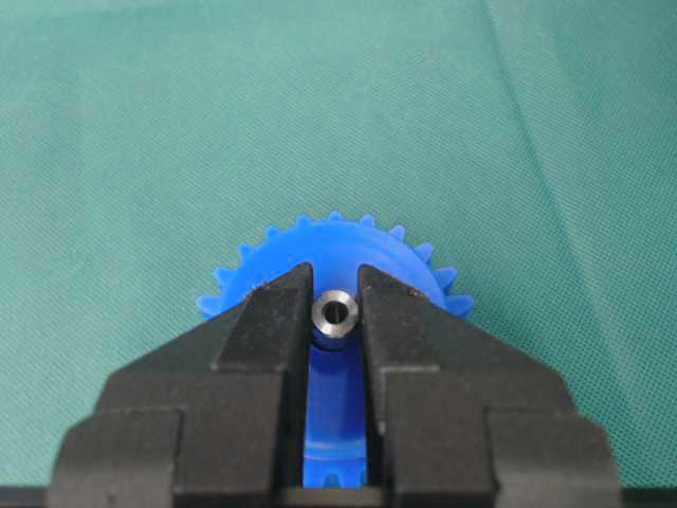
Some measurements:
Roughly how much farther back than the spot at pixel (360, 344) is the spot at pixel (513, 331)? 5.8 centimetres
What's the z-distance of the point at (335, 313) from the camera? 14.6 centimetres
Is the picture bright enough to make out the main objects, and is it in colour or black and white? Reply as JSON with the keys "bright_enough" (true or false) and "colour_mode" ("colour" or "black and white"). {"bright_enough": true, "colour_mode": "colour"}
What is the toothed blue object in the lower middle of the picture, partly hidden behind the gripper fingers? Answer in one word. Gear
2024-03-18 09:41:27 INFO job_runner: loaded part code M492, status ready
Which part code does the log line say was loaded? M492
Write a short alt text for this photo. Dark gripper fingers over a blue plastic gear on green cloth
